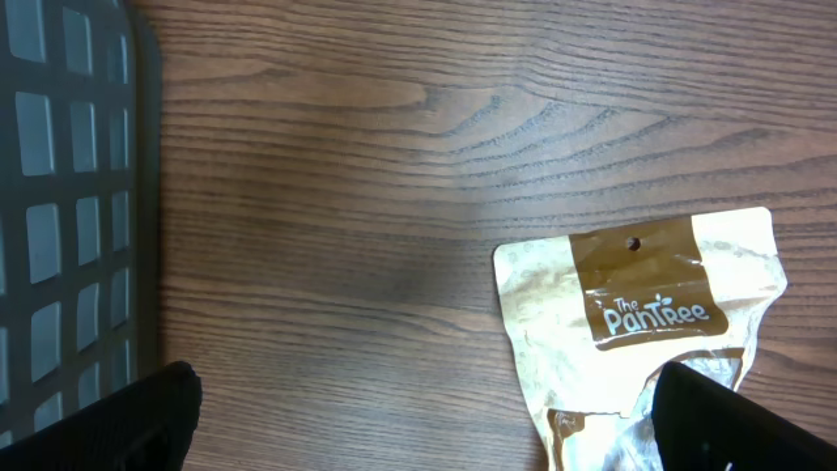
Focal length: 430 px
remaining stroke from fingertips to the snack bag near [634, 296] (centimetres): 12.6
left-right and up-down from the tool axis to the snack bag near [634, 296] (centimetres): right by 12.1; down by 6.1
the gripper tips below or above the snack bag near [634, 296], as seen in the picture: below
